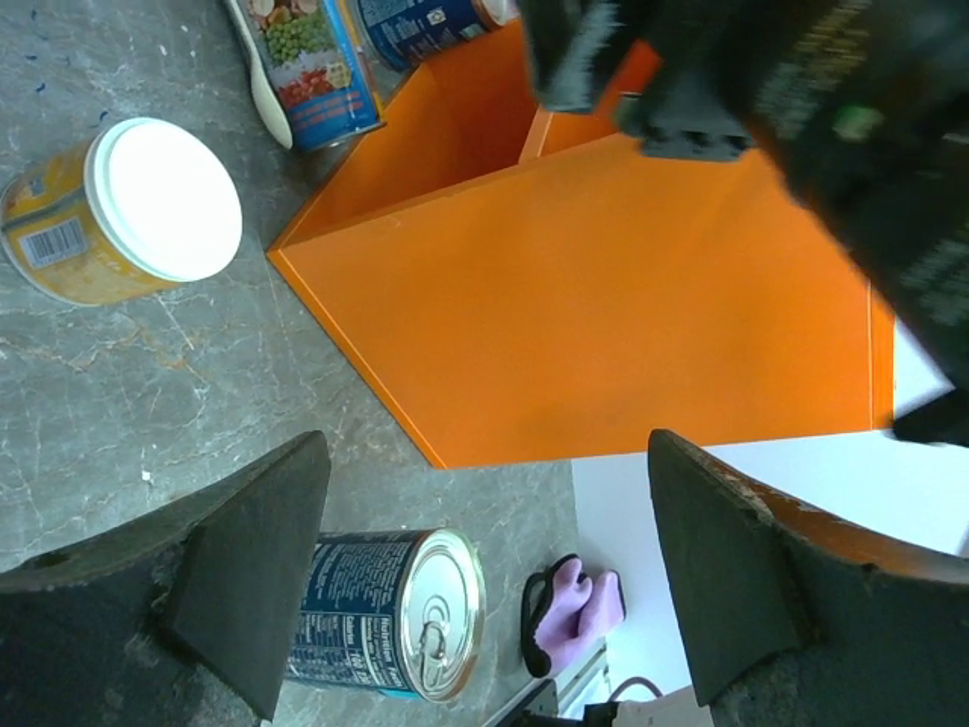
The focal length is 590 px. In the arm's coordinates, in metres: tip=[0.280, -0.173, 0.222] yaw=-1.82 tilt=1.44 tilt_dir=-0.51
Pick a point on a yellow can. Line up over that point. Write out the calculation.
Yellow can: at (132, 212)
Going straight down, the gripper lands at: (23, 506)
Gap right in the picture ≈ -0.028 m (measured parallel to the ground, though from here the point appears right of the landing spot)
Gap up in the picture ≈ 0.100 m
Picture right, in the arm's axes = (cos(yaw), sin(yaw)) = (cos(-1.82), sin(-1.82)) = (-0.247, -0.969)
Picture up, in the arm's axes = (-sin(yaw), cos(yaw)) = (0.969, -0.247)
Move = gap right × picture right + gap up × picture up = -0.028 × (-0.247, -0.969) + 0.100 × (0.969, -0.247) = (0.104, 0.002) m
New position = tip + move = (0.280, -0.173) + (0.104, 0.002) = (0.384, -0.171) m
Distance to move = √(0.104² + 0.002²) = 0.104 m
Lined up before the move (within 0.02 m)? 0.104 ≥ 0.02, so no
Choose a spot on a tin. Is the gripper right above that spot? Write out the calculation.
Tin: at (391, 612)
Going straight down, the gripper lands at: (23, 506)
Gap right in the picture ≈ 0.116 m
Gap up in the picture ≈ -0.041 m
Picture right, in the arm's axes = (cos(yaw), sin(yaw)) = (cos(-1.82), sin(-1.82)) = (-0.247, -0.969)
Picture up, in the arm's axes = (-sin(yaw), cos(yaw)) = (0.969, -0.247)
Move = gap right × picture right + gap up × picture up = 0.116 × (-0.247, -0.969) + (-0.041) × (0.969, -0.247) = (-0.068, -0.102) m
New position = tip + move = (0.280, -0.173) + (-0.068, -0.102) = (0.212, -0.275) m
Distance to move = √((-0.068)² + (-0.102)²) = 0.123 m
Lined up (within 0.02 m)? 0.123 ≥ 0.02, so no
